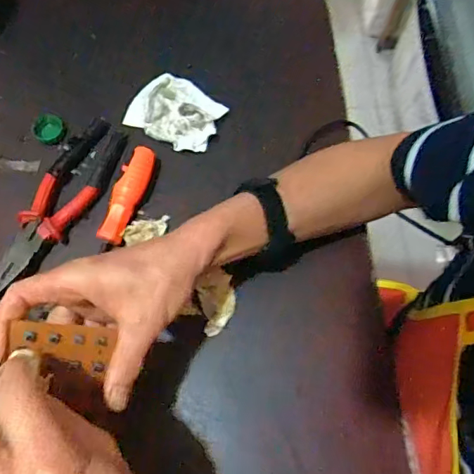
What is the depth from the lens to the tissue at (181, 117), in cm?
53.2
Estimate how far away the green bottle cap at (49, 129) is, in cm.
52.6
